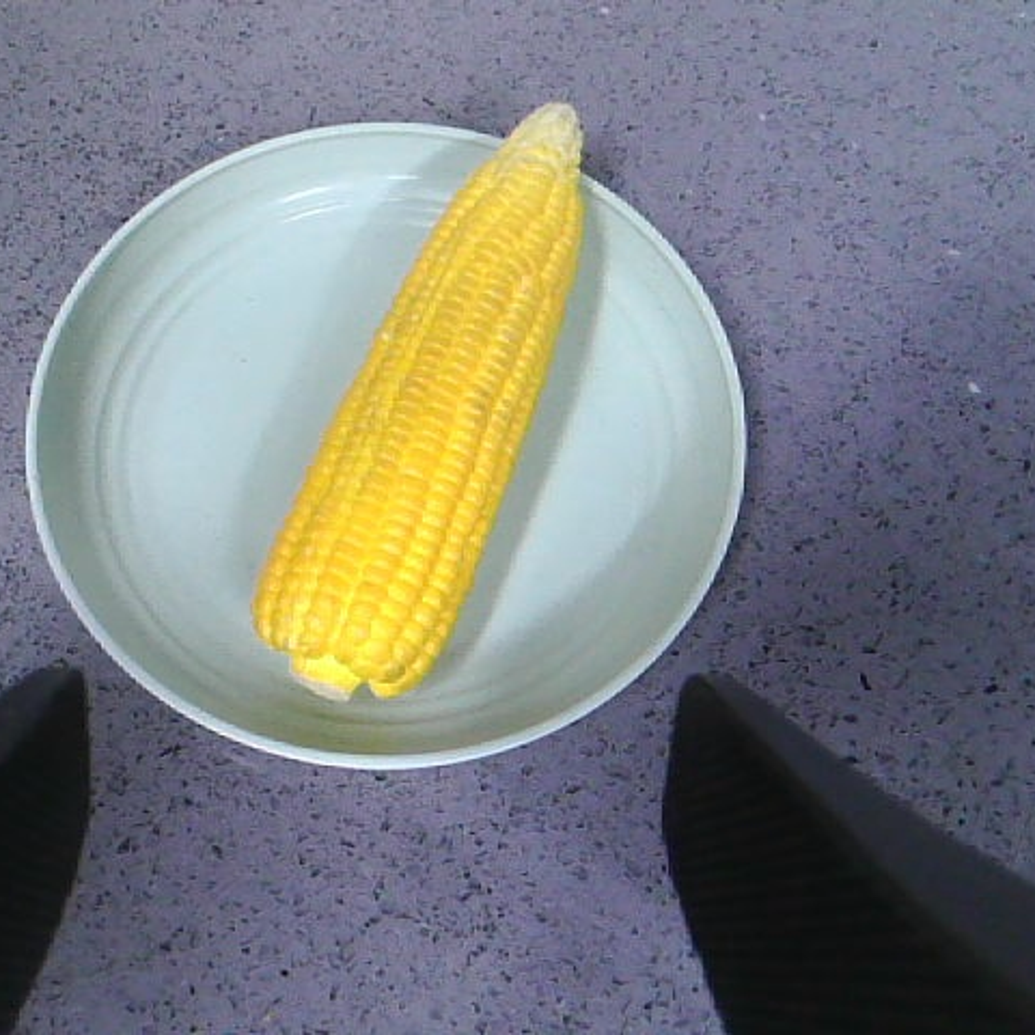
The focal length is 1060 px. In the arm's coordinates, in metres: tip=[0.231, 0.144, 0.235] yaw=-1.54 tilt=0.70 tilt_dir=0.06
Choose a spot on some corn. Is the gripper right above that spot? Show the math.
Corn: at (376, 550)
Spot straight below the gripper: (387, 806)
Gap right in the picture ≈ -0.003 m
Gap up in the picture ≈ 0.057 m
Picture right, in the arm's axes = (cos(yaw), sin(yaw)) = (cos(-1.54), sin(-1.54)) = (0.031, -1.000)
Picture up, in the arm's axes = (-sin(yaw), cos(yaw)) = (1.000, 0.031)
Move = gap right · picture right + gap up · picture up = -0.003 · (0.031, -1.000) + 0.057 · (1.000, 0.031) = (0.057, 0.005) m
New position = tip + move = (0.231, 0.144) + (0.057, 0.005) = (0.288, 0.149) m
Length of the move = √(0.057² + 0.005²) = 0.057 m
Lined up (within 0.02 m)? 0.057 ≥ 0.02, so no
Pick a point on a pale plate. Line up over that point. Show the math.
Pale plate: at (208, 339)
Spot straight below the gripper: (387, 806)
Gap right in the picture ≈ -0.056 m
Gap up in the picture ≈ 0.136 m
Picture right, in the arm's axes = (cos(yaw), sin(yaw)) = (cos(-1.54), sin(-1.54)) = (0.031, -1.000)
Picture up, in the arm's axes = (-sin(yaw), cos(yaw)) = (1.000, 0.031)
Move = gap right · picture right + gap up · picture up = -0.056 · (0.031, -1.000) + 0.136 · (1.000, 0.031) = (0.134, 0.060) m
New position = tip + move = (0.231, 0.144) + (0.134, 0.060) = (0.365, 0.204) m
Length of the move = √(0.134² + 0.060²) = 0.147 m
Lined up before the move (within 0.02 m)? 0.147 ≥ 0.02, so no
